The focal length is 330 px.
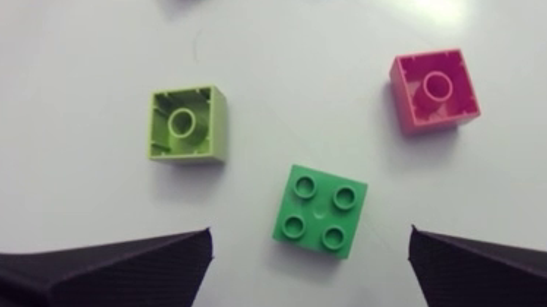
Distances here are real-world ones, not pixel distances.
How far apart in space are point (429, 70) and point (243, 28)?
9.7 centimetres

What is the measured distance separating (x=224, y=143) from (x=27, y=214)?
15.6 cm

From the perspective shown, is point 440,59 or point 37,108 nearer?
point 440,59

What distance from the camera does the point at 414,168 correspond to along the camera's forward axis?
14.1cm

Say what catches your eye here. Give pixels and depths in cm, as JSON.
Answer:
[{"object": "red brick", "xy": [435, 88], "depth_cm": 13.0}, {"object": "lime brick", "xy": [185, 123], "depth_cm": 14.9}, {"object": "dark green four-stud brick", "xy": [323, 211], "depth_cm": 12.8}]

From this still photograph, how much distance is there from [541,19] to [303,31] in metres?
0.147

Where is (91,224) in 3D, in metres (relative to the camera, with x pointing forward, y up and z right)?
(0.167, -0.040, -0.105)

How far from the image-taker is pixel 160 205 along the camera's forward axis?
160mm

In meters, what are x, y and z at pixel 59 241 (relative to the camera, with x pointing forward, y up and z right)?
(0.170, -0.054, -0.134)

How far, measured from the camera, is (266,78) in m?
0.160

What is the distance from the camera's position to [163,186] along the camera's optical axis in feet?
0.531

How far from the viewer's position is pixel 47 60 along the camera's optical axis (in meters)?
0.195

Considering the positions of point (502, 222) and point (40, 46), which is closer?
point (502, 222)

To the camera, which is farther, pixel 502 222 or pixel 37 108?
pixel 37 108

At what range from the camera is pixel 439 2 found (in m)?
0.151

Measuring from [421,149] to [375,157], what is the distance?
0.074ft

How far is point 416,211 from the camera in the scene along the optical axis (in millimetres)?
139

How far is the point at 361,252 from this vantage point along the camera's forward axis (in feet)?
0.460
